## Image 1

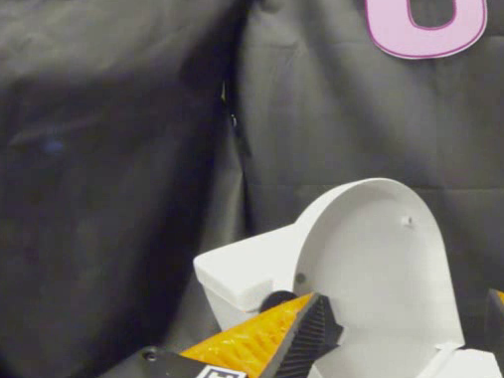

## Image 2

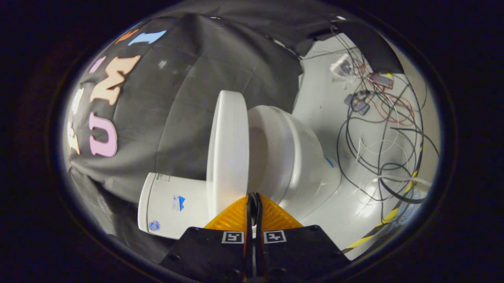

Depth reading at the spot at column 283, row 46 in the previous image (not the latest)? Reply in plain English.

It's 75.6 centimetres away.

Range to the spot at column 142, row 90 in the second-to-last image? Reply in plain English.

It's roughly 60.2 centimetres from the lens.

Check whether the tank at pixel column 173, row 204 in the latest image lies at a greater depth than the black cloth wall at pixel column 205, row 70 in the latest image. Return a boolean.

False

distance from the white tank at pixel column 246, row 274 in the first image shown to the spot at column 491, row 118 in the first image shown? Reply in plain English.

About 56.4 centimetres, straight-line.

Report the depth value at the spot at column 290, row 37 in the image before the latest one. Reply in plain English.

74.6 centimetres from the camera.

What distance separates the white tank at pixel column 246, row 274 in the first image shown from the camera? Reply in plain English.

It's 33.4 centimetres away.

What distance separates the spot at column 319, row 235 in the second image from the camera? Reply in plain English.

The depth is 5.5 centimetres.

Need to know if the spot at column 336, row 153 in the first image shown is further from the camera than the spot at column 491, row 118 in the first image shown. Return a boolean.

True

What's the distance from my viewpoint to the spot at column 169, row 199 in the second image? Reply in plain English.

Somewhere near 35.5 centimetres.

